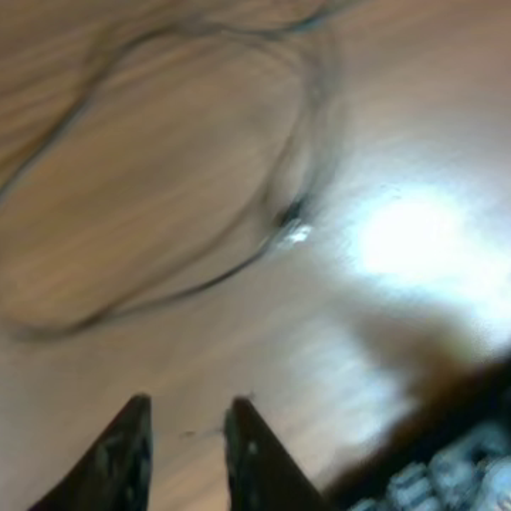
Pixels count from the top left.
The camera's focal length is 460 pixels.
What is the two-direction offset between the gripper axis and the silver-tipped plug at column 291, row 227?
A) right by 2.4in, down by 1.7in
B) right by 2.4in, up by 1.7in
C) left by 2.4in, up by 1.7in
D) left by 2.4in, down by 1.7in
A
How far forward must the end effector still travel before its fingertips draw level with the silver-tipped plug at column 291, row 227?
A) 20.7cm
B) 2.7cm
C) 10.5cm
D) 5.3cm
A
